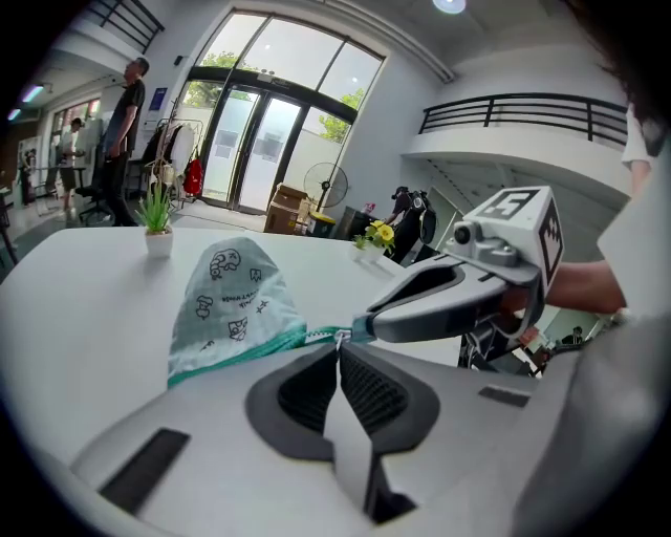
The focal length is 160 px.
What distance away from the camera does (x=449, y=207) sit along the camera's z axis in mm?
3766

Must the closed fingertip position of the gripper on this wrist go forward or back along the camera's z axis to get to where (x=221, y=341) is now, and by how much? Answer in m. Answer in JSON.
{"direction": "forward", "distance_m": 0.020}

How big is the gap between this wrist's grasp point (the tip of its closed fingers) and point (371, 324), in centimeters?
2.1

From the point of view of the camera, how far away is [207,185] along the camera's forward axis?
7.642ft

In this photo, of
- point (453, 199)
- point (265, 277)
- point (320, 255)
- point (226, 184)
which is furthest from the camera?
point (453, 199)

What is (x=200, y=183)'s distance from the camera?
2024 mm

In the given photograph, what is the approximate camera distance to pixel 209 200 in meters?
2.438

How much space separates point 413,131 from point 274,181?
3077mm

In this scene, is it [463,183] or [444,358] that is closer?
[444,358]

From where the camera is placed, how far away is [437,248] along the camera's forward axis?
4337 mm

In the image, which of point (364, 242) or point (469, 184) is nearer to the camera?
point (364, 242)

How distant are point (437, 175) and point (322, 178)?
9.427ft

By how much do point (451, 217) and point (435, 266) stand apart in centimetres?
525.2

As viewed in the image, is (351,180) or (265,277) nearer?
(265,277)

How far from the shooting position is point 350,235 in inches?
103.46

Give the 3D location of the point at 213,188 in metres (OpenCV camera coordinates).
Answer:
(-2.352, -1.502, 2.404)

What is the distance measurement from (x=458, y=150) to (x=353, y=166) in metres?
1.811

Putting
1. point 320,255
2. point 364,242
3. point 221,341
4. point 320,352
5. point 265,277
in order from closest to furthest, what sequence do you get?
1. point 320,352
2. point 221,341
3. point 265,277
4. point 320,255
5. point 364,242

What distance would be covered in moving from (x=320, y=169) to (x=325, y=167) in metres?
0.106

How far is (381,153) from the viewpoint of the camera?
8.761ft

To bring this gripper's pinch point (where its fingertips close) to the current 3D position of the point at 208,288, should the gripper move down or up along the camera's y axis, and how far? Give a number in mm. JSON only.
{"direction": "up", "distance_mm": 28}

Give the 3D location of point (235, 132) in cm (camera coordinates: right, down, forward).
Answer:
(-180.6, -240.7, 203.8)

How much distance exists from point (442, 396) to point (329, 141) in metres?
3.569

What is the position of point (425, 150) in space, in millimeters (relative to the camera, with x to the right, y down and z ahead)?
(1633, -2124, 2280)

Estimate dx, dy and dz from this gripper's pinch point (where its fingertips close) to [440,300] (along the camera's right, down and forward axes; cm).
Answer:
(6.4, -3.0, -1.5)

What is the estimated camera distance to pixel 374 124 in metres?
2.362

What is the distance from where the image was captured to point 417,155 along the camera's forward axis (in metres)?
2.577
